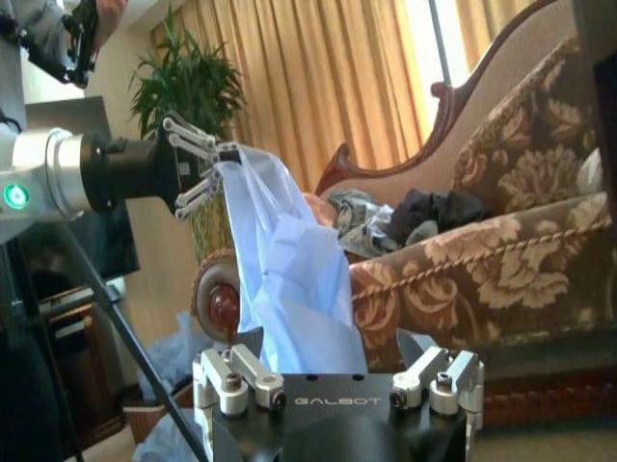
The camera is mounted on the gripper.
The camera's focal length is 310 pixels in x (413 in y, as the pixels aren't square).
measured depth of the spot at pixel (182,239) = 2.8 meters
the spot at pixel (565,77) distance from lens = 1.3 meters
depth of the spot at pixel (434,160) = 1.7 meters
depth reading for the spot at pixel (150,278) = 2.5 meters
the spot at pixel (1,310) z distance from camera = 0.7 meters
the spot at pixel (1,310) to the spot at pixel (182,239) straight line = 2.2 meters
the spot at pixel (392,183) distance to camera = 1.8 meters
